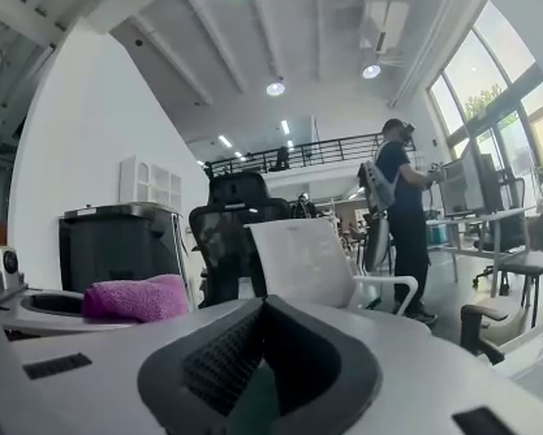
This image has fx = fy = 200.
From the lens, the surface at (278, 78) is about 5128 mm away.
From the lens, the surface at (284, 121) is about 5642 mm away.
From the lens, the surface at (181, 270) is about 1085 mm away.
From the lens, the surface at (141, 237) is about 810 mm away.
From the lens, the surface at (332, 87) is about 5324 mm away.
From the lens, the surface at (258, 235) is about 794 mm away.
